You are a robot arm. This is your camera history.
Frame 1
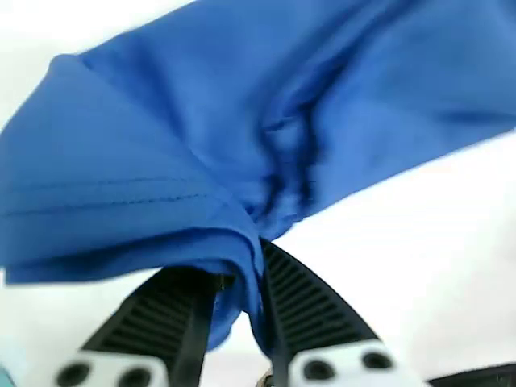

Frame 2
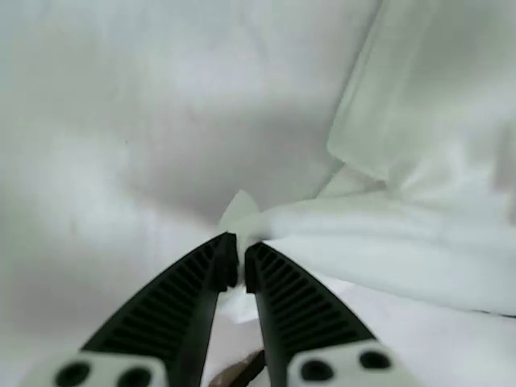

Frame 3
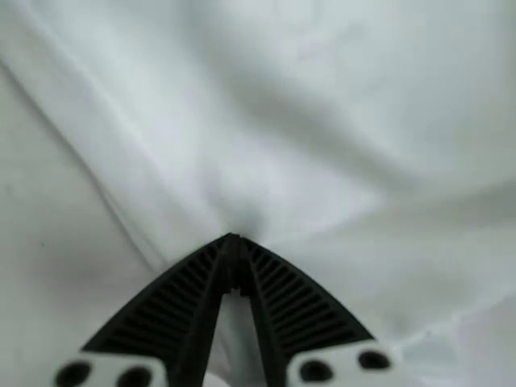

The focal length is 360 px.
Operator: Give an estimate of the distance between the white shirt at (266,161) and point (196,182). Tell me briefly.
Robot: From the white shirt at (266,161) to point (196,182) it is 1.1in.
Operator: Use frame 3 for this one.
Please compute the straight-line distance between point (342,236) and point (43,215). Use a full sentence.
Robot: The actual distance between point (342,236) and point (43,215) is close to 4.4in.
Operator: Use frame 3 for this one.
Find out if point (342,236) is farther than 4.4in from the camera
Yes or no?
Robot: yes
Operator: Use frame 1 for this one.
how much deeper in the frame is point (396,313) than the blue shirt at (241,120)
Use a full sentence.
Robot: The front-to-back separation from the blue shirt at (241,120) back to point (396,313) is 2.7in.
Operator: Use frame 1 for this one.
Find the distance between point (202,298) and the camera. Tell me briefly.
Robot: The distance between the lens and point (202,298) is 3.9in.
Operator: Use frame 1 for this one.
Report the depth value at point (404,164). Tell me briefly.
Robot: Along the camera's viewing axis, point (404,164) is 7.6in out.
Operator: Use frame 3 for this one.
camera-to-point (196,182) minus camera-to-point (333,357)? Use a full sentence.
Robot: The distance from the camera to point (196,182) minus the distance to point (333,357) comes out to 2.2in.
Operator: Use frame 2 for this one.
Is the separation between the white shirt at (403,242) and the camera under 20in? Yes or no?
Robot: yes
